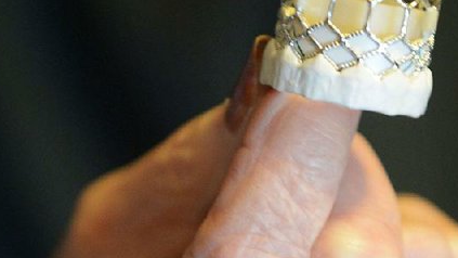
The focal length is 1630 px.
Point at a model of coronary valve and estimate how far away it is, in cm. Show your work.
Location: (353, 42)
Edge pixels: (275, 27), (430, 57)
Apparent span = sqrt((430 - 275)**2 + (57 - 27)**2) = 158 px
Physical span ~ 2.7 cm
Distance from the camera = focal length * physical span / apparent span = 1630 * 2.7 / 158 = 27.9 cm
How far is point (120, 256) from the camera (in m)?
0.318
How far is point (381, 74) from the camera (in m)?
0.279
